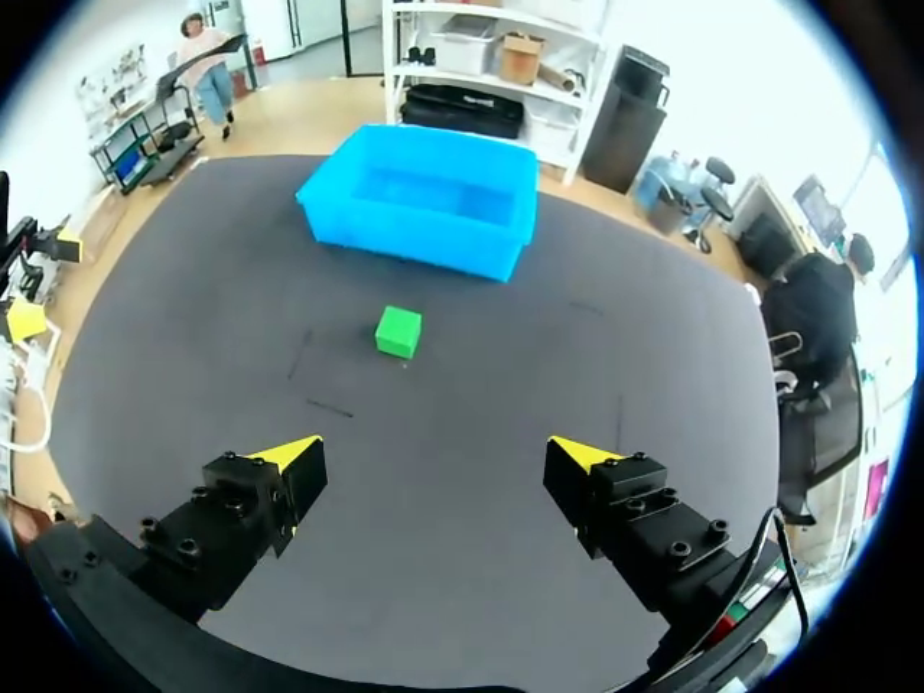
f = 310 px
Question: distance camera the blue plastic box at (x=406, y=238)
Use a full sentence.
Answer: The camera sees the blue plastic box at (x=406, y=238) at a depth of 28.0 cm.

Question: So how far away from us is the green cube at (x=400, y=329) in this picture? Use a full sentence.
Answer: Along the camera's viewing axis, the green cube at (x=400, y=329) is 24.3 cm out.

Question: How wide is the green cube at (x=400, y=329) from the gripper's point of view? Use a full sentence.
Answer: For the green cube at (x=400, y=329), the width is 3.5 cm.

